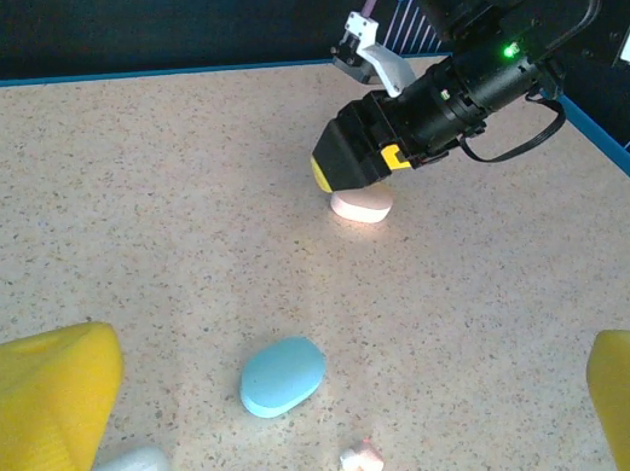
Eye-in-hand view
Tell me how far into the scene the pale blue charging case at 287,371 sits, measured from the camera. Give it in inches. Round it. The pale blue charging case at 287,371 lies at roughly 12 inches from the camera.
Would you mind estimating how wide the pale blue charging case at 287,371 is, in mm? A grasp on the pale blue charging case at 287,371 requires a jaw opening of about 41 millimeters.
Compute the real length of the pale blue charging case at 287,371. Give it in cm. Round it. Measured end to end, the pale blue charging case at 287,371 is approximately 6 centimeters.
